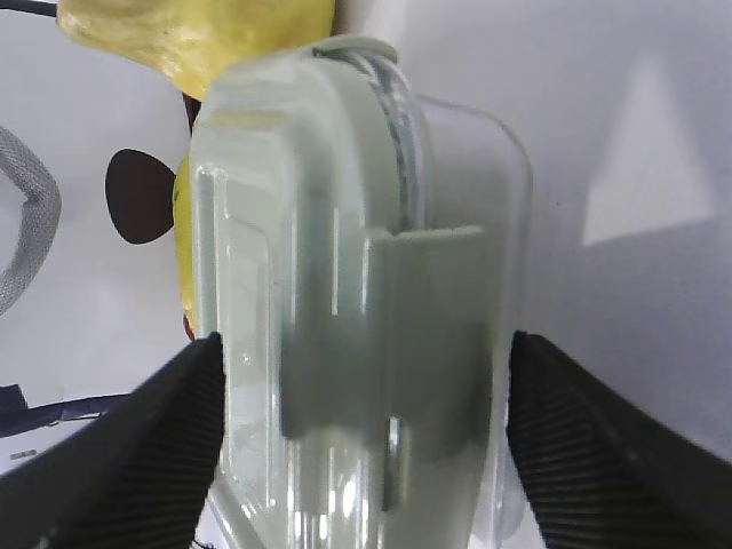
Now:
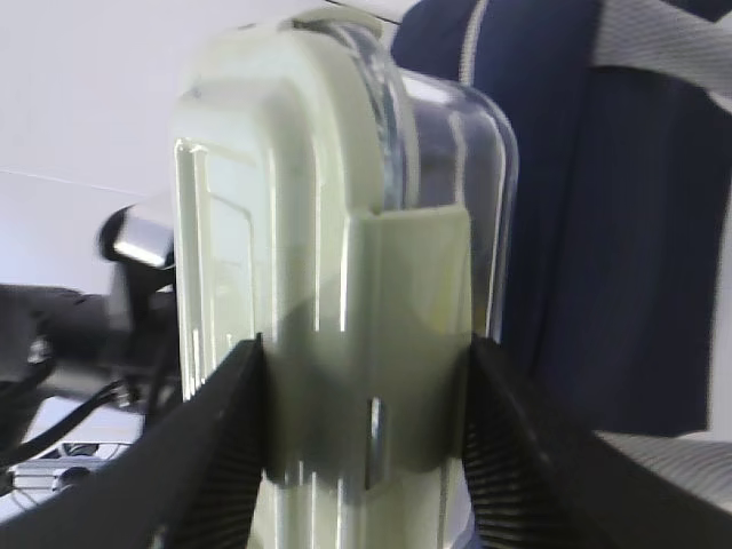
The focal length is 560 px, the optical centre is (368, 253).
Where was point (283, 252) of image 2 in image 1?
moved
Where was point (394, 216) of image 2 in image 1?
moved
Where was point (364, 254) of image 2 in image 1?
moved
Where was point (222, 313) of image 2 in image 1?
moved
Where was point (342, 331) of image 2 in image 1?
moved
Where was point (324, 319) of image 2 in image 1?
moved
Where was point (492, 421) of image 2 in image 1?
on the gripper
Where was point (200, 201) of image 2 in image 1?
moved
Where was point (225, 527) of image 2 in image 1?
on the gripper
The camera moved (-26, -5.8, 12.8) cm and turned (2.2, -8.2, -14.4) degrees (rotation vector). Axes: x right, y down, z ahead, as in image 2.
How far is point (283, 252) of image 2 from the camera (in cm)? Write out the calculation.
In image 1: it moved, so can't triangulate
Estimated depth ~ 9.9 cm
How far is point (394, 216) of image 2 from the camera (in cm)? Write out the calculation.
In image 1: it moved, so can't triangulate
Estimated depth ~ 8.9 cm
